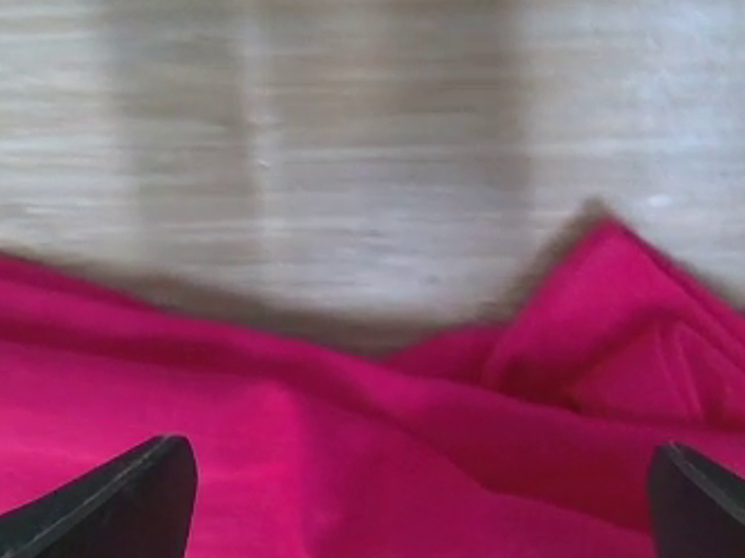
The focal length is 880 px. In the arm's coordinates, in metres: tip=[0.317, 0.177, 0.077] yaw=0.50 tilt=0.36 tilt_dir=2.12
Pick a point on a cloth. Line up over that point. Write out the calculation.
Cloth: at (419, 518)
Spot straight below the gripper: (424, 297)
Offset right in the picture ≈ 0.000 m
Offset up in the picture ≈ -0.032 m
Picture right, in the arm's axes = (cos(yaw), sin(yaw)) = (cos(0.50), sin(0.50)) = (0.878, 0.479)
Picture up, in the arm's axes = (-sin(yaw), cos(yaw)) = (-0.479, 0.878)
Move = offset right · picture right + offset up · picture up = 0.000 · (0.878, 0.479) + (-0.032) · (-0.479, 0.878) = (0.015, -0.028) m
Target = tip + move = (0.317, 0.177) + (0.015, -0.028) = (0.332, 0.149) m
Length of the move = √(0.015² + (-0.028)²) = 0.032 m
Lined up before the move (within 0.02 m)? 0.032 ≥ 0.02, so no
